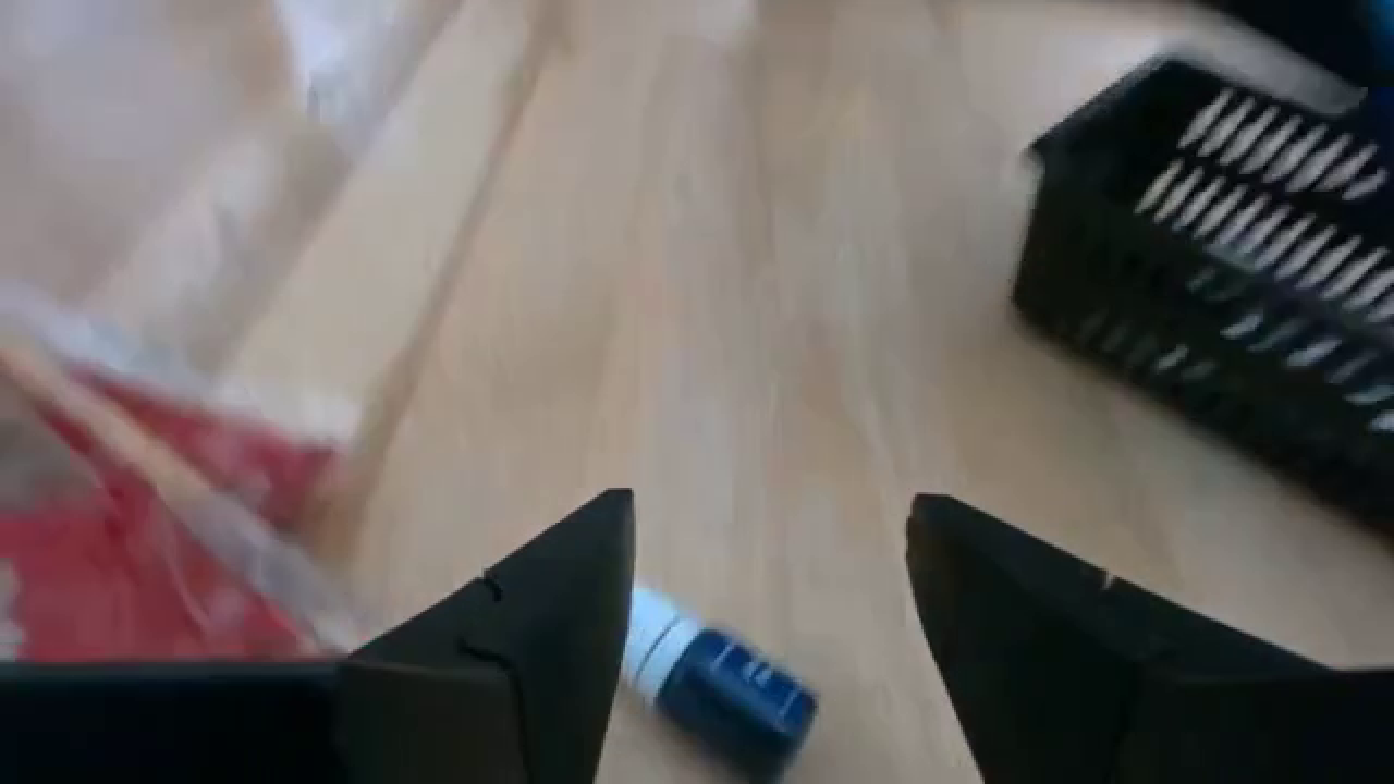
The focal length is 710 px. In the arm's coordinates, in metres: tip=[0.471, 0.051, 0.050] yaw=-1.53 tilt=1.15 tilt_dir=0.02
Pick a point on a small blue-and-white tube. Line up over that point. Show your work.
Small blue-and-white tube: at (708, 669)
Spot straight below the gripper: (738, 647)
Gap right in the picture ~ -0.007 m
Gap up in the picture ~ -0.011 m
Picture right, in the arm's axes = (cos(yaw), sin(yaw)) = (cos(-1.53), sin(-1.53)) = (0.041, -0.999)
Picture up, in the arm's axes = (-sin(yaw), cos(yaw)) = (0.999, 0.041)
Move = gap right * picture right + gap up * picture up = -0.007 * (0.041, -0.999) + (-0.011) * (0.999, 0.041) = (-0.011, 0.007) m
Target = tip + move = (0.471, 0.051) + (-0.011, 0.007) = (0.460, 0.058) m
Distance to move = sqrt((-0.011)**2 + 0.007**2) = 0.013 m
Lined up to begin with (within 0.02 m)? 0.013 < 0.02, so yes
